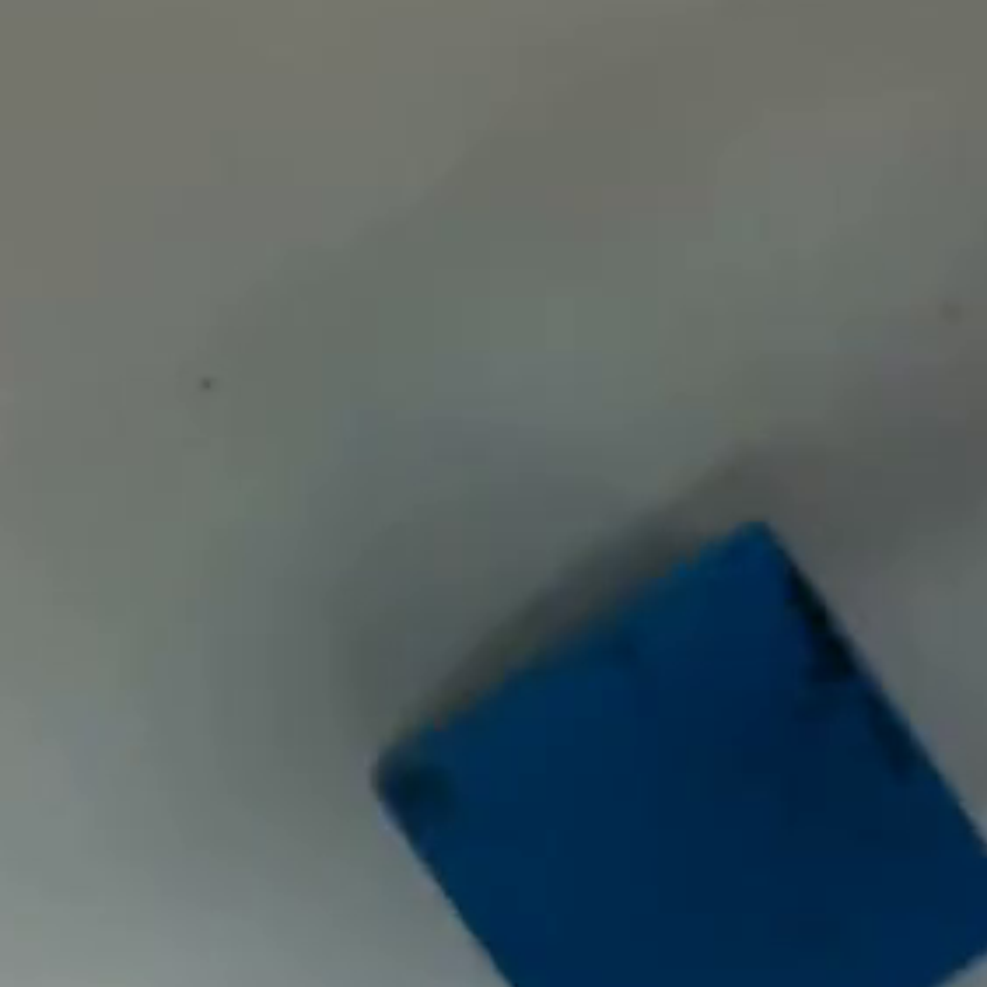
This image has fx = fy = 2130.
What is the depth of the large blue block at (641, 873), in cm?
22.1
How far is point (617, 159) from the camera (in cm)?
26.1
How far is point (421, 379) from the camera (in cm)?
26.1
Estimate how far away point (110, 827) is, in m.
0.262
